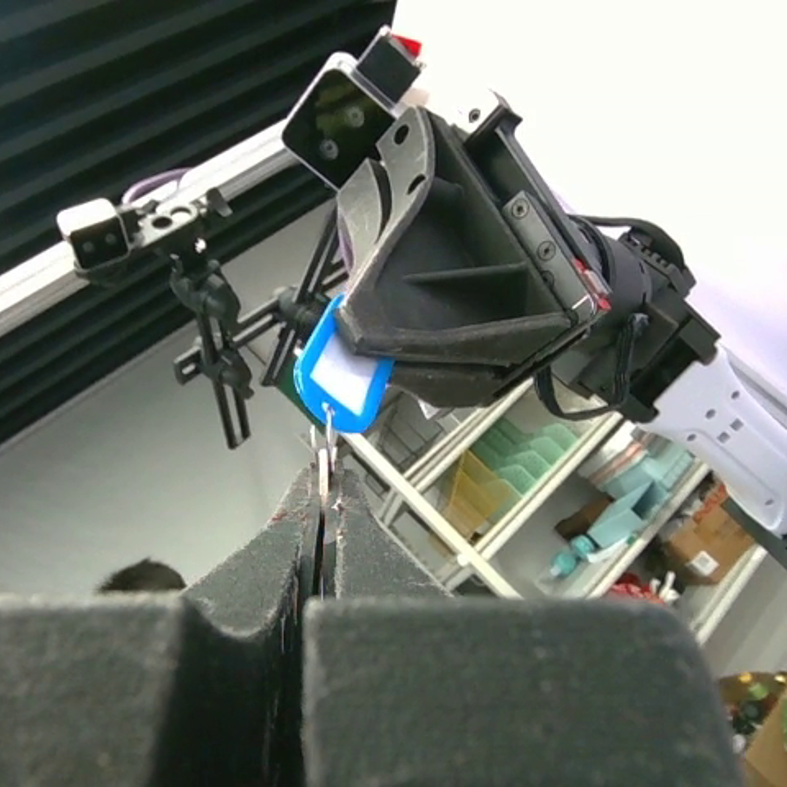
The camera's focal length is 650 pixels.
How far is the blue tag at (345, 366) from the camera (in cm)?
16.1
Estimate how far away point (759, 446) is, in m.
0.383
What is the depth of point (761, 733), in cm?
172.7
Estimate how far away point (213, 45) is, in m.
2.098
